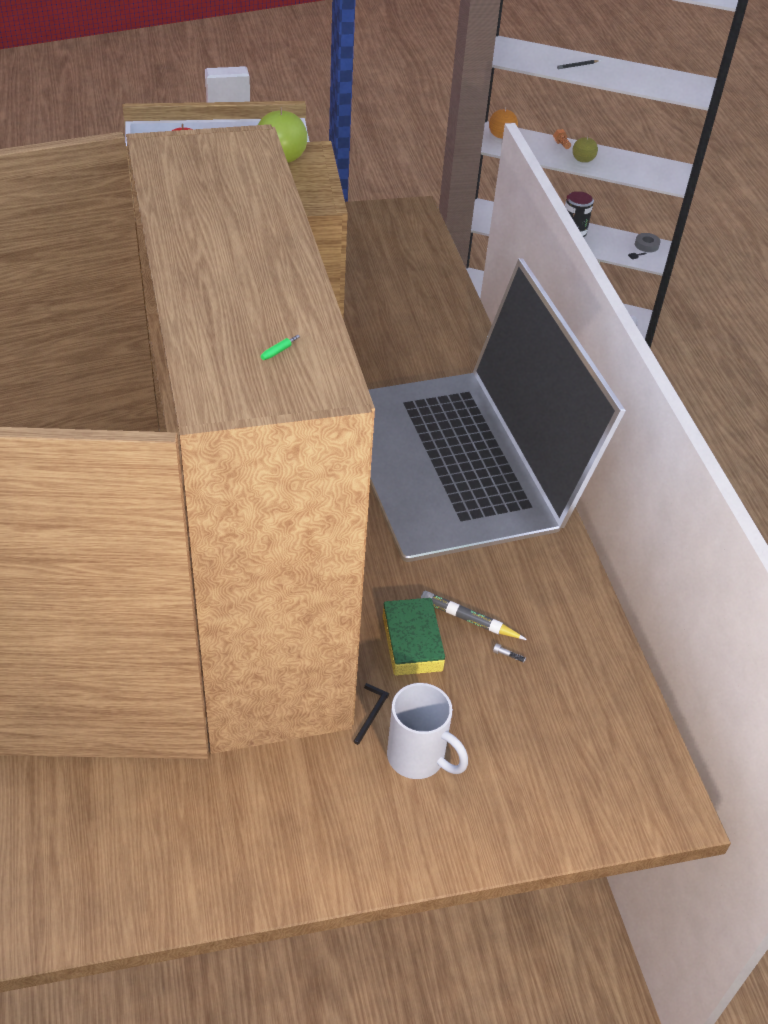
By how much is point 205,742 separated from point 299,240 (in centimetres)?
57.6

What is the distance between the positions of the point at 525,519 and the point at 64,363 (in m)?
0.669

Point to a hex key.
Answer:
[373, 712]

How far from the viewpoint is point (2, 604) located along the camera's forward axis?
3.749 ft

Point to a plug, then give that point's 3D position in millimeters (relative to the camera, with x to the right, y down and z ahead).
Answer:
(278,348), at (-98, -152, 1073)

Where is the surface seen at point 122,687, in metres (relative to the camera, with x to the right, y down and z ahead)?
(-0.284, 0.190, 1.248)

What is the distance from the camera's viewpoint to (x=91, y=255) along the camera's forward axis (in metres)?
1.430

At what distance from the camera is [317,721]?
1.368 metres

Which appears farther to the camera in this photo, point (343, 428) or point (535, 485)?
point (535, 485)

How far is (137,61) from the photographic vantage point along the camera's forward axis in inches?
168.34

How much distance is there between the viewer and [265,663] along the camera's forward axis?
49.63 inches

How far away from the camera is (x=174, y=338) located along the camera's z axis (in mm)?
1086

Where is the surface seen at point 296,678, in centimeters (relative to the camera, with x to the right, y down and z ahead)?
(-9.8, 18.7, 129.5)

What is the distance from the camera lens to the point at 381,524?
163.6 cm

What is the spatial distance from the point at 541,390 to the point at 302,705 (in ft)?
2.017

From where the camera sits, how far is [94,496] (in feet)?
3.393

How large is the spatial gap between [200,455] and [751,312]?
2739 millimetres

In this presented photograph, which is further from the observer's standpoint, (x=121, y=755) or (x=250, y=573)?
(x=121, y=755)

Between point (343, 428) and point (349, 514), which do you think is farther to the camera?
point (349, 514)
